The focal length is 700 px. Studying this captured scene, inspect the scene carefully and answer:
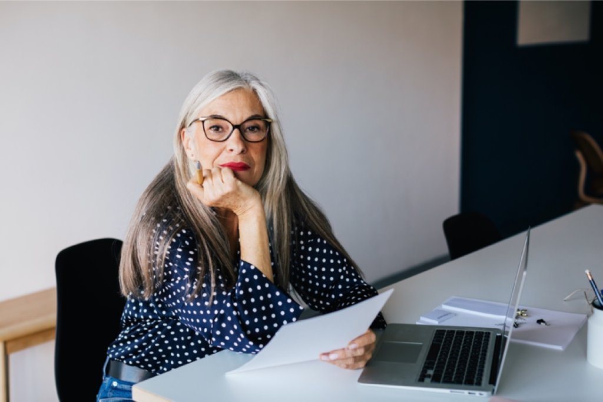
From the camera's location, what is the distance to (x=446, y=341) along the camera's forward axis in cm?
154

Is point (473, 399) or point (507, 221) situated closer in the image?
point (473, 399)

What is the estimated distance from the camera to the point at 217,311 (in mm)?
1522

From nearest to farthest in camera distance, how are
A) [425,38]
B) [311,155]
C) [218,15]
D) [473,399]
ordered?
[473,399] < [218,15] < [311,155] < [425,38]

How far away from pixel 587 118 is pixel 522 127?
4.06 ft

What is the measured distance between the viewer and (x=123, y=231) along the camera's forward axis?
303 centimetres

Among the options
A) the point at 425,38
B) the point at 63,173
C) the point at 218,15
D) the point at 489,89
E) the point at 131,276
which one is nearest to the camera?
the point at 131,276

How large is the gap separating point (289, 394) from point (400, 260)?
3.42m

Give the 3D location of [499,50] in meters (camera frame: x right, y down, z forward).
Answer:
(1.60, -1.22, 5.66)

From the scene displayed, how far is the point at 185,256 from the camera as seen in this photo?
1601mm

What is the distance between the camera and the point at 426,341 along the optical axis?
154 cm

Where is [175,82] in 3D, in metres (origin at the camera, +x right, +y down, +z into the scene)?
(-0.57, -0.54, 3.16)

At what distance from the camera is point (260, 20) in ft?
11.5

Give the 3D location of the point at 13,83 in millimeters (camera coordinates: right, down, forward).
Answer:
(-1071, -436, 2598)

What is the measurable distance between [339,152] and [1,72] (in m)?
2.05

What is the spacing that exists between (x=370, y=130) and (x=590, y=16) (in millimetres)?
3531

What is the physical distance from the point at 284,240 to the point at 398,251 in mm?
2910

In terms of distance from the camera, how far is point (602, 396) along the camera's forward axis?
131 centimetres

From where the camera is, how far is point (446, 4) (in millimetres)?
4820

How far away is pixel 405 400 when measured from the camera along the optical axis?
4.31 feet

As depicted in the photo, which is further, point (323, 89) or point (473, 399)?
point (323, 89)

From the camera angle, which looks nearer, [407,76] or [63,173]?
[63,173]

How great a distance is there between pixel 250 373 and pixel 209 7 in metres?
2.23
